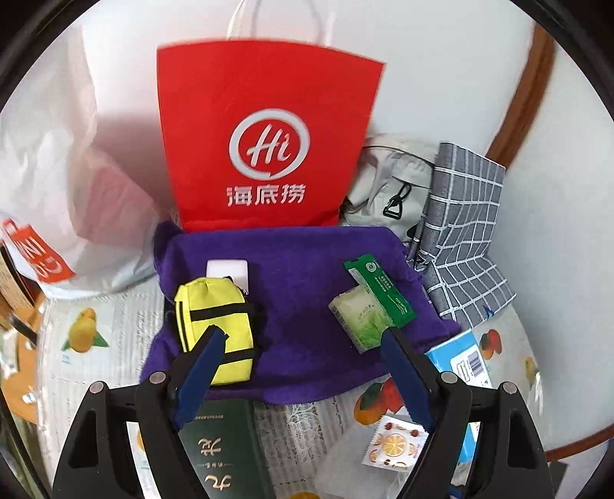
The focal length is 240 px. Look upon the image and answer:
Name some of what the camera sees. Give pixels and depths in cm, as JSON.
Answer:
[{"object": "purple towel", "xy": [299, 276], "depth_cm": 31.7}]

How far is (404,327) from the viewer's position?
0.293 meters

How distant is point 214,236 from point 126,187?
13.4 cm

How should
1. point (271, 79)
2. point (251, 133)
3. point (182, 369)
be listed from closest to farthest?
point (182, 369)
point (271, 79)
point (251, 133)

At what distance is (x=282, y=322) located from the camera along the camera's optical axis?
0.273m

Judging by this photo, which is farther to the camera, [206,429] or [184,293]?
[184,293]

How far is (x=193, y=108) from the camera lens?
0.549 ft

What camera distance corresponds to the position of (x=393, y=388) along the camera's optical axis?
9.71 inches

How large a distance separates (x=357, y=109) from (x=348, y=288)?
22.8 centimetres

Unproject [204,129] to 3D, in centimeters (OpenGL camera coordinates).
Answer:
(-9.7, 13.4, -18.9)

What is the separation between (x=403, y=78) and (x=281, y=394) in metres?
0.483

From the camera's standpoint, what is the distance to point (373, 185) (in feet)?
1.071

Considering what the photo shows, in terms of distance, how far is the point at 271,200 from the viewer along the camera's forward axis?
0.927 ft

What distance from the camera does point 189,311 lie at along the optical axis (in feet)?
0.657

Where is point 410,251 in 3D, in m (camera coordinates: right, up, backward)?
(0.181, 0.025, -0.367)

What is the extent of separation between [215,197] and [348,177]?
6.65 inches

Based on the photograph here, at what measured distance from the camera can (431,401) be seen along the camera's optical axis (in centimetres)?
6.0

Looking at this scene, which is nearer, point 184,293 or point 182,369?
point 182,369
